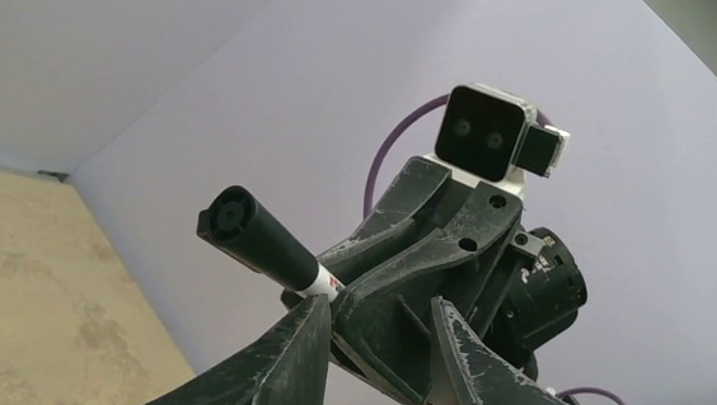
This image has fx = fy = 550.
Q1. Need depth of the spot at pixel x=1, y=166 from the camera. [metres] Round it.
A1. Maybe 0.88 m.

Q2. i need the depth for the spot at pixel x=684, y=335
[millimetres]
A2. Close to 743 mm.

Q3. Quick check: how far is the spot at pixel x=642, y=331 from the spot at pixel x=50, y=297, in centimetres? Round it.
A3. About 82 cm, straight-line.

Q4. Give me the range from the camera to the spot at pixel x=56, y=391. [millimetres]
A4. It's 651 mm away.

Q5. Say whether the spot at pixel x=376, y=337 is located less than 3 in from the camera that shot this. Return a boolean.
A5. false

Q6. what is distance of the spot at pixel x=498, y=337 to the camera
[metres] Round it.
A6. Depth: 0.31 m.

